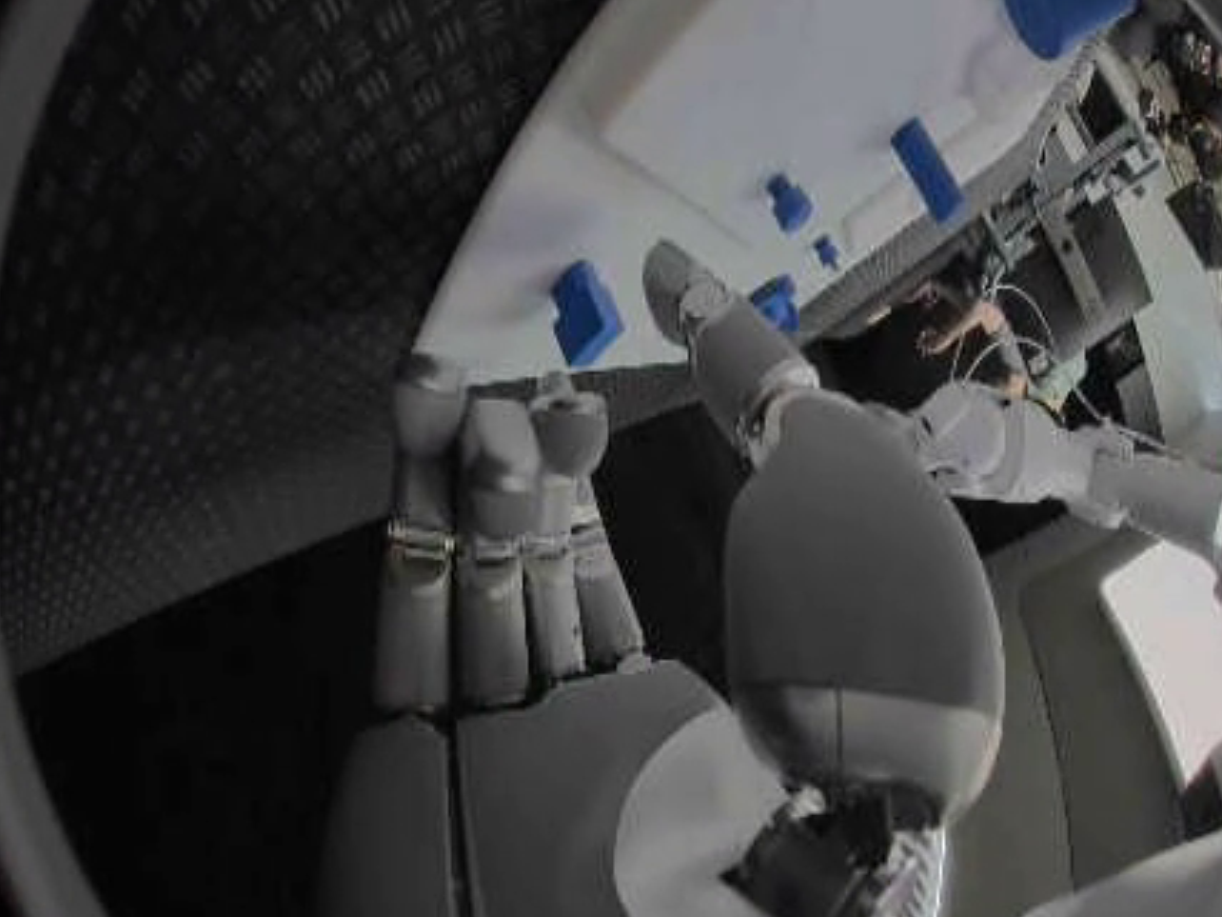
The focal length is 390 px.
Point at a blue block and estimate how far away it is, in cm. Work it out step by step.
Pixel: (589, 318)
Edges: (563, 276), (601, 353)
Size in the image = √((601 − 563)² + (353 − 276)²) = 86 px
True size ≈ 2.6 cm
Depth = focal length × true size ÷ size in the image = 390 × 2.6 ÷ 86 = 11.8 cm
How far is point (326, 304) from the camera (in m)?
0.079
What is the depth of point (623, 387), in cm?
31.5
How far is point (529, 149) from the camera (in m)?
0.073
